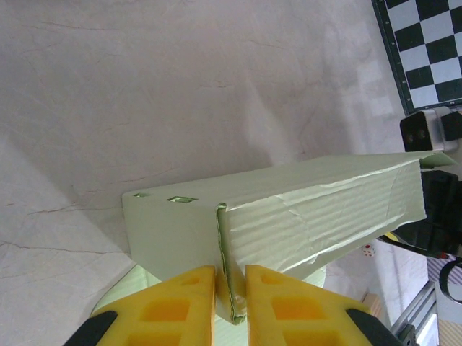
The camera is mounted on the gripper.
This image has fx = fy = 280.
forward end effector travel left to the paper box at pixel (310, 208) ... 3.3 cm.
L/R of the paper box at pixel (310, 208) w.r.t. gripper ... Right.
